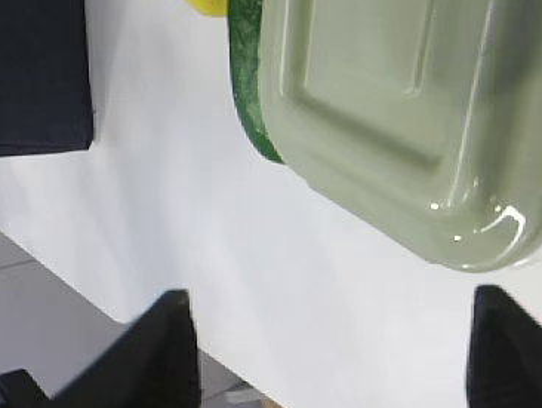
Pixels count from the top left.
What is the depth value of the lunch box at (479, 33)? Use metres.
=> Estimated at 0.135 metres.
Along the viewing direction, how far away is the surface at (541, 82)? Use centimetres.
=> Its depth is about 13.1 centimetres.
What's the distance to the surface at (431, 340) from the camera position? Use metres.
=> It's 0.251 metres away.
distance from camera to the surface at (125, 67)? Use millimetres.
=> 417 millimetres from the camera.
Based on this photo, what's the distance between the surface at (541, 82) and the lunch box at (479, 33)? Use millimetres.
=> ~15 millimetres
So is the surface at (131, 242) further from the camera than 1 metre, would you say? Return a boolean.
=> false
